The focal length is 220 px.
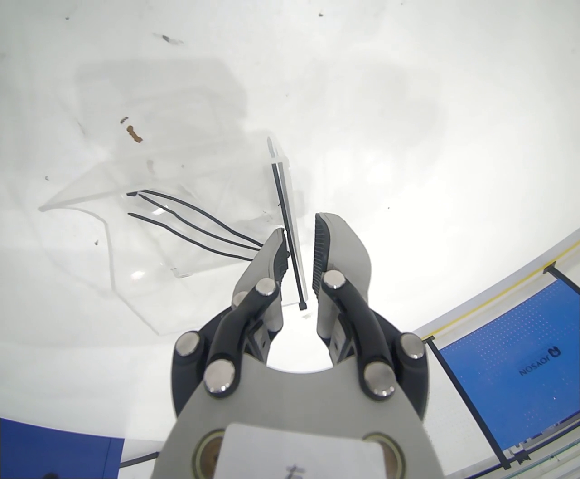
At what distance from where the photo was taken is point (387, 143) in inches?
5.31

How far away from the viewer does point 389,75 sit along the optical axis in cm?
11.3

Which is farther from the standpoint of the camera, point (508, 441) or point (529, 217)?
point (508, 441)

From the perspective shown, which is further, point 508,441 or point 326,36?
point 508,441

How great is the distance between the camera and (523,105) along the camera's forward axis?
0.134 metres

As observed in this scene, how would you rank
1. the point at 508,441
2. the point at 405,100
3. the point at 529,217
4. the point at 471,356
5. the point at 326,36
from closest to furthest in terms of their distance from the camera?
1. the point at 326,36
2. the point at 405,100
3. the point at 529,217
4. the point at 508,441
5. the point at 471,356

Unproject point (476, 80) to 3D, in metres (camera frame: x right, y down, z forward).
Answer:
(0.110, -0.091, 0.119)

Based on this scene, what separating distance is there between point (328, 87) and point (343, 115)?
0.017 metres

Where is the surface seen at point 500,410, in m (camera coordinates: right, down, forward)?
(1.904, 1.649, 1.760)

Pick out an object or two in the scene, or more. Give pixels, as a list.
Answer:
- brown crumb (133, 134)
- clear acrylic fixture (137, 190)

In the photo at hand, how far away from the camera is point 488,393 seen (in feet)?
6.185

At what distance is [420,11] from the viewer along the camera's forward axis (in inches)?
3.77

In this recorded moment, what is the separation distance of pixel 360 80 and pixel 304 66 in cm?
3.1

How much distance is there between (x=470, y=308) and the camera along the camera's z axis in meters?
2.189

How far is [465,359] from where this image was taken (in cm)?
214.4

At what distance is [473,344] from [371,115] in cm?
304.4

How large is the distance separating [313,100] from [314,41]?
1.03 inches

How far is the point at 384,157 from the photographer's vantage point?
0.140 metres
